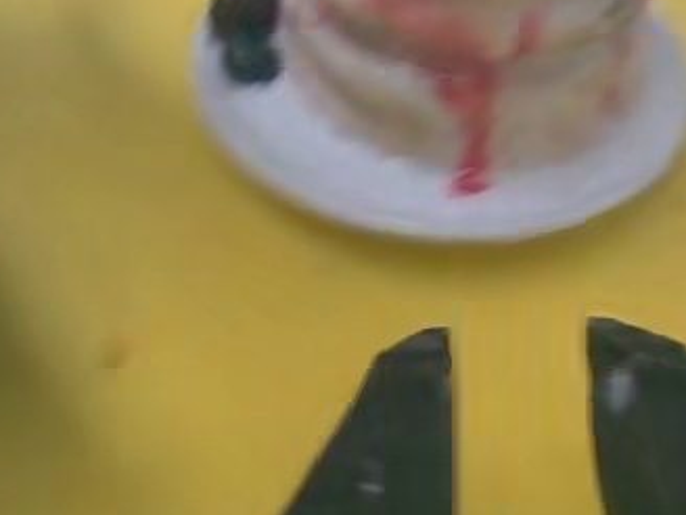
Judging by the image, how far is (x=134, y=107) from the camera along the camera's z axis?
8.12 inches

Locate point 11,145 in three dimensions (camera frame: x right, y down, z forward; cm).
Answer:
(-7.6, -2.6, 19.8)

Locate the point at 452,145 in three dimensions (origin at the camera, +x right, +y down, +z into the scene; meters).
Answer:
(0.022, -0.023, 0.164)

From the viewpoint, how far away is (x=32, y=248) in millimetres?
179

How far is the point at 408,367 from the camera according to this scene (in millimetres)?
82

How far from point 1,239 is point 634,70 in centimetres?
14.1

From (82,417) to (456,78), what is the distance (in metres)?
0.09

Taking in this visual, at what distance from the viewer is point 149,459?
0.15 meters

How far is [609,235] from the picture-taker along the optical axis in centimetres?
17.7

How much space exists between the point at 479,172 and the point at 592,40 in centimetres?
3.4

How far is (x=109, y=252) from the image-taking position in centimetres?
17.8

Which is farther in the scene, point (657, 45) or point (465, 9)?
point (657, 45)

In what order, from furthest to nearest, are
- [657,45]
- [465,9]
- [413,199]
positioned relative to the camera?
[657,45] > [413,199] > [465,9]

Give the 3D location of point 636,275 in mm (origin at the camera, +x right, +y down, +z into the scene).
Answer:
(63, 4, 169)

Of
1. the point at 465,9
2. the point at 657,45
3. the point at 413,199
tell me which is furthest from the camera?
the point at 657,45

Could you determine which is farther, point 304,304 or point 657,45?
point 657,45

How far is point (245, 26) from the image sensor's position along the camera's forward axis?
7.66 inches

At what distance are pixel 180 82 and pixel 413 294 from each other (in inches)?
3.40

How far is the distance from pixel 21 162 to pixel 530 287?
118 mm

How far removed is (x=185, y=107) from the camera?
8.11 inches

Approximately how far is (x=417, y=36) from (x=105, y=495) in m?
0.10

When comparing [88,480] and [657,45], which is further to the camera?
[657,45]

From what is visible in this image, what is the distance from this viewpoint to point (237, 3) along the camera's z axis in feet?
0.65
